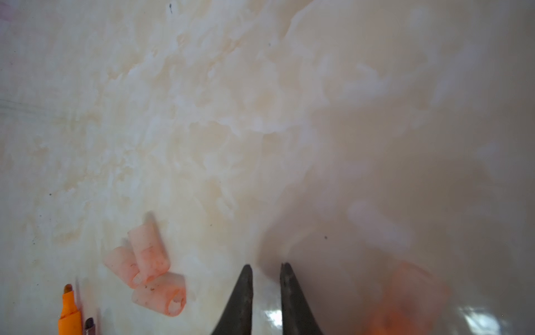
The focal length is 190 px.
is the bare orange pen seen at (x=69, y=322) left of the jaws Yep.
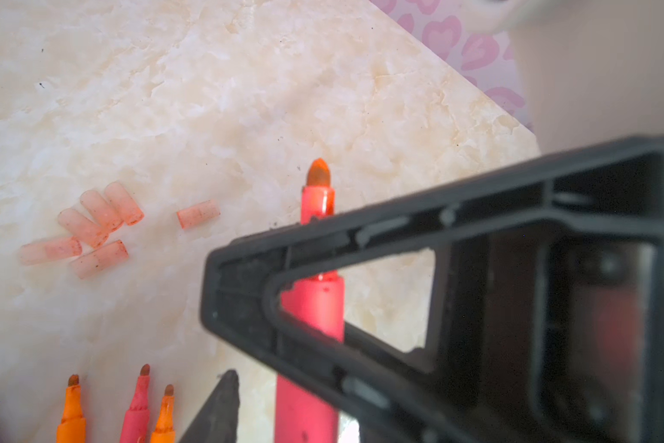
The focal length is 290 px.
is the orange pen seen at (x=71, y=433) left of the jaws Yep.
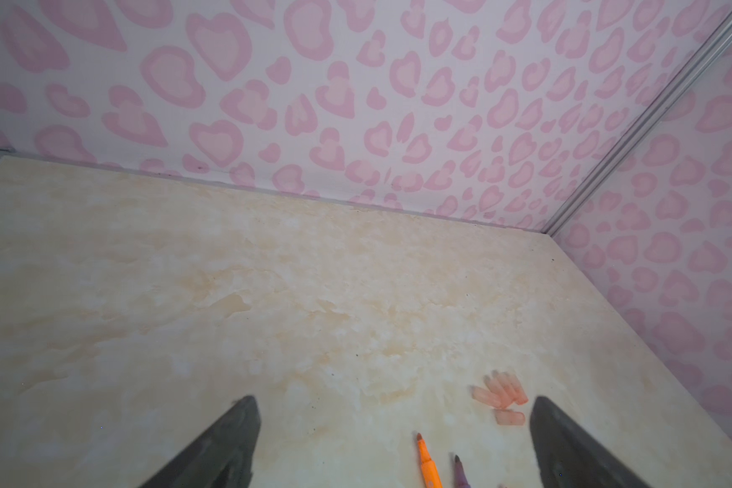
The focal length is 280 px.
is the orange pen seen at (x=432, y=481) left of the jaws Nope.
